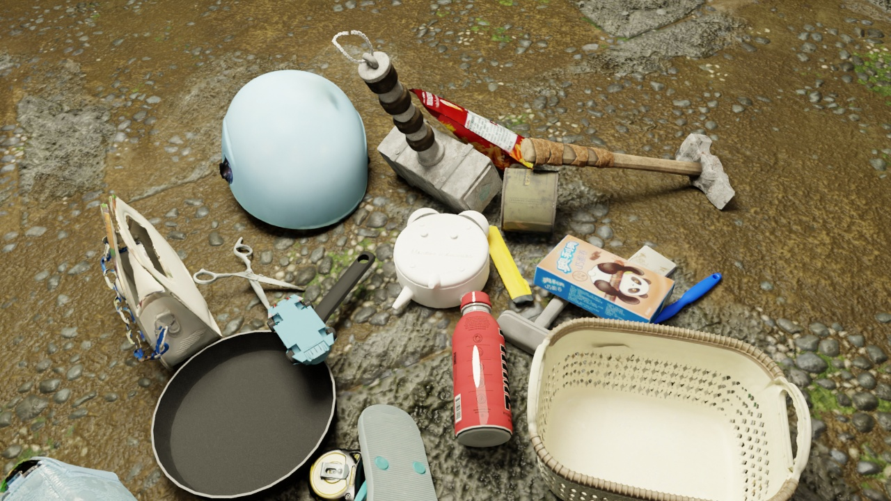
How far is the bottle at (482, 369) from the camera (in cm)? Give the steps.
Edges: (473, 291), (484, 447)
Physical size across the line of sight ≈ 17.9 cm
Apparent size = √((484 − 473)² + (447 − 291)²) = 156 px
Focal length ≈ 640 px
Distance = focal length × physical size / apparent size = 640 × 17.9 / 156 = 73.4 cm
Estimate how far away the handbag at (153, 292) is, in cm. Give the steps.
Edges: (102, 203), (184, 360)
Physical size across the line of sight ≈ 21.3 cm
Apparent size = √((184 − 102)² + (360 − 203)²) = 177 px
Distance = focal length × physical size / apparent size = 640 × 21.3 / 177 = 77.0 cm
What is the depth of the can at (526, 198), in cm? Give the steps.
Edges: (520, 165), (520, 231)
Physical size across the line of sight ≈ 9.3 cm
Apparent size = 231 − 165 = 66 px
Distance = focal length × physical size / apparent size = 640 × 9.3 / 66 = 90.2 cm
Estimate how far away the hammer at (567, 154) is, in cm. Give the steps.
Edges: (521, 141), (734, 192)
Physical size across the line of sight ≈ 30.7 cm
Apparent size = √((734 − 521)² + (192 − 141)²) = 219 px
Distance = focal length × physical size / apparent size = 640 × 30.7 / 219 = 89.7 cm
